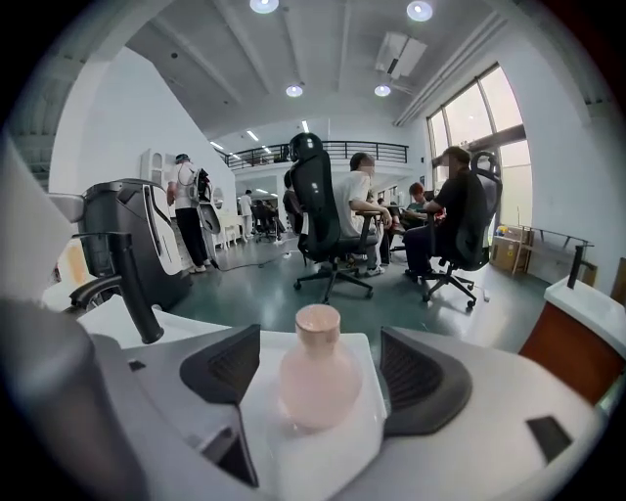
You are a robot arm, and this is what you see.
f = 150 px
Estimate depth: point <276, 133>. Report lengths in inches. 208.9 inches
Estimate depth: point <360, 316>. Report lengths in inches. 36.0 inches
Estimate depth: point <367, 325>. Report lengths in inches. 32.7 inches
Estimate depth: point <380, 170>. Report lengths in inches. 212.0 inches
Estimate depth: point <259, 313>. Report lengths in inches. 38.1 inches
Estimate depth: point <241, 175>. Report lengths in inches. 218.4 inches
